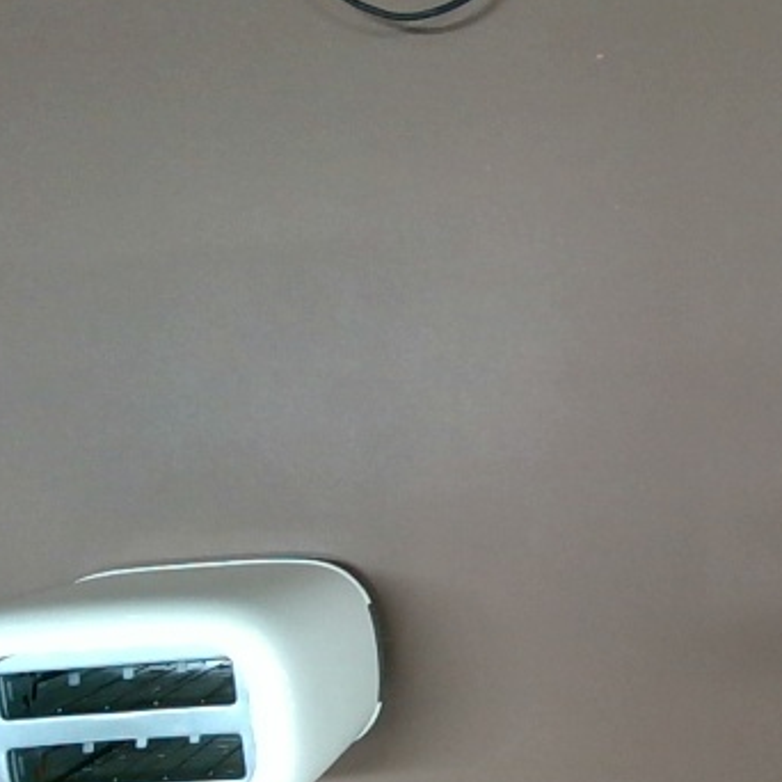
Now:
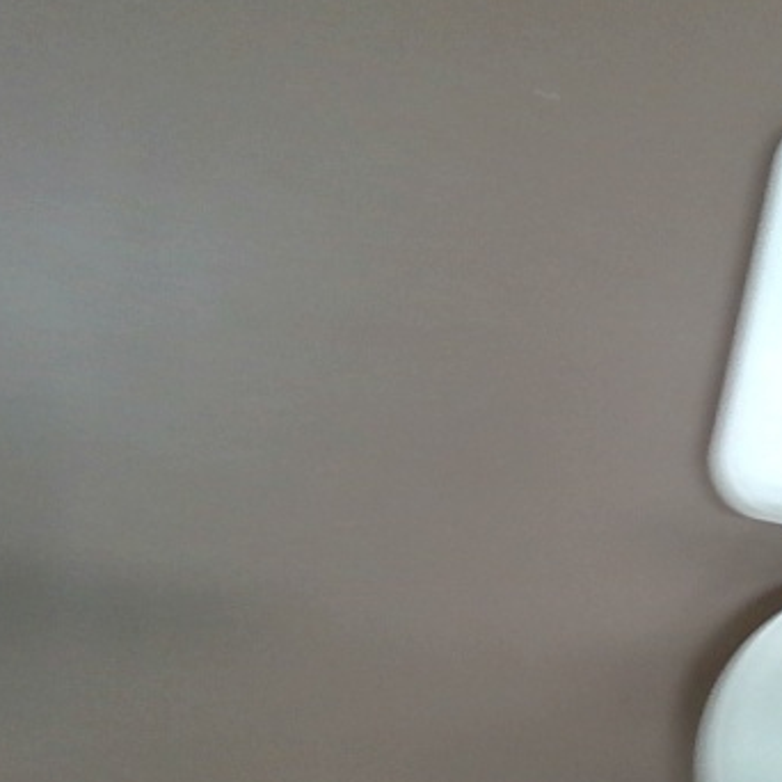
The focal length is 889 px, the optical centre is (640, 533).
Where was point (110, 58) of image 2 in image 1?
[709, 216]
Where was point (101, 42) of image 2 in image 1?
[702, 207]
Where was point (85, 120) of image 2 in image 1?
[700, 262]
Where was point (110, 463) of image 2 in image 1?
[748, 493]
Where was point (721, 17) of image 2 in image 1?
out of view
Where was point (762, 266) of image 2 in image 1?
out of view
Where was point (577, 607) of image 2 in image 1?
out of view
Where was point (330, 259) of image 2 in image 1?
out of view
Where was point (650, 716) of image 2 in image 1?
out of view
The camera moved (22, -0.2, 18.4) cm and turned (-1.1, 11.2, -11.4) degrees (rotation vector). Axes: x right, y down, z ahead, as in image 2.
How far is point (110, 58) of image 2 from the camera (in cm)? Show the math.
Match in image 1: (709, 216)
Lens distortion: small
Corrected for the turn = (709, 216) rotated by (1.1, -11.2, 11.4) degrees = (599, 200)
Parallax in x = 599 - 110 = 489 px
Pixels from centre = 599 - 640 = -41 px
Depth = (focal length · move right - pixels from centre · move ahead) / parallax = (889 · 22 - (-41) · 18.4) / 489 = (19558 - (-754.4)) / 489 = 20312.4 / 489 = 41.5 cm
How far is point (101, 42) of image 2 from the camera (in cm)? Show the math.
Match in image 1: (702, 207)
Lens distortion: small
Corrected for the turn = (702, 207) rotated by (1.1, -11.2, 11.4) degrees = (594, 190)
Parallax in x = 594 - 101 = 493 px
Pixels from centre = 594 - 640 = -46 px
Depth = (focal length · move right - pixels from centre · move ahead) / parallax = (889 · 22 - (-46) · 18.4) / 493 = (19558 - (-846.4)) / 493 = 20404.4 / 493 = 41.4 cm
